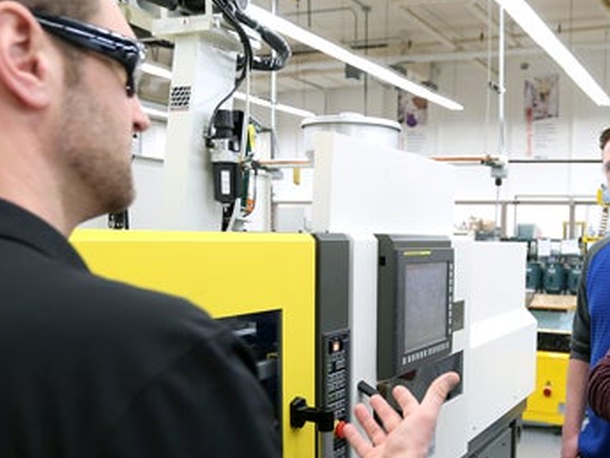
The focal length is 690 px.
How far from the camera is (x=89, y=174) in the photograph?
0.75m

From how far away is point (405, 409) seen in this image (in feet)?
3.06

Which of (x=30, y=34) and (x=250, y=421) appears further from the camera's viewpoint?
(x=30, y=34)

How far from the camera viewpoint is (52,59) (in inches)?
28.4

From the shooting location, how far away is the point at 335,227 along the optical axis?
5.40 ft

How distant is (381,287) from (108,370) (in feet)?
3.78

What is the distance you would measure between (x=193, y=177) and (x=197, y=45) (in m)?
0.33

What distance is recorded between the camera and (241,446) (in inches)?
21.9

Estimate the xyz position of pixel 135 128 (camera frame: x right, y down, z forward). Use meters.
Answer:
(-0.20, -0.12, 0.95)

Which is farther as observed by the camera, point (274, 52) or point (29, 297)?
point (274, 52)

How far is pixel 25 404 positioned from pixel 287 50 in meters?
1.63

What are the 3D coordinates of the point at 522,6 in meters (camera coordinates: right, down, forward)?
(1.36, -1.37, 4.24)

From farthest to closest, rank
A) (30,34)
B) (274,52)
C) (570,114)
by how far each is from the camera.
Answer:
(570,114), (274,52), (30,34)

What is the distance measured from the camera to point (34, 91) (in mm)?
702

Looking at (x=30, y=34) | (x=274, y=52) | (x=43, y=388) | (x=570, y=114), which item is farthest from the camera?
(x=570, y=114)

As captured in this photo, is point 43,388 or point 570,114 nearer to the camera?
point 43,388

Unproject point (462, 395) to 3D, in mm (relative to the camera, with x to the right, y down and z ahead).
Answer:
(484, 512, 2023)

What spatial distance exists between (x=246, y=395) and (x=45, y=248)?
213 millimetres

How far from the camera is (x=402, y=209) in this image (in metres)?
1.89

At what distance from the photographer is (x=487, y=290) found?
7.62 feet

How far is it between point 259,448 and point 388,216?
1.31m

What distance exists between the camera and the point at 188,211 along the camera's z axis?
1.79 meters

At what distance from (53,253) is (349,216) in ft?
3.56
